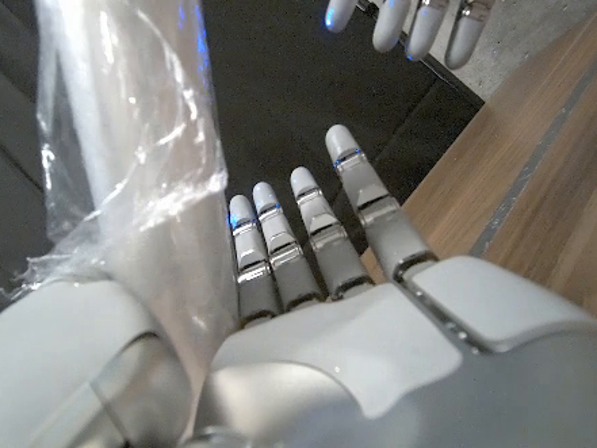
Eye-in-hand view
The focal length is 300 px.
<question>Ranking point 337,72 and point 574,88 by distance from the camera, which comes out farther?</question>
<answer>My answer is point 337,72.</answer>
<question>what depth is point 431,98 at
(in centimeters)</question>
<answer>I'd say 73.0 cm.</answer>
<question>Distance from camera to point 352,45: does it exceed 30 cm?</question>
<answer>Yes.</answer>
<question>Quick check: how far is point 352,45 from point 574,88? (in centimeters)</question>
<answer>Estimated: 42.7 cm.</answer>
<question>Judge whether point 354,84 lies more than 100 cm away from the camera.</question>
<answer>No.</answer>
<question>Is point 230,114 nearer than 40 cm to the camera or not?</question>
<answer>No.</answer>
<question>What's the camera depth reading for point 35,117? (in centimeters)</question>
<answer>Roughly 42.8 cm from the viewpoint.</answer>
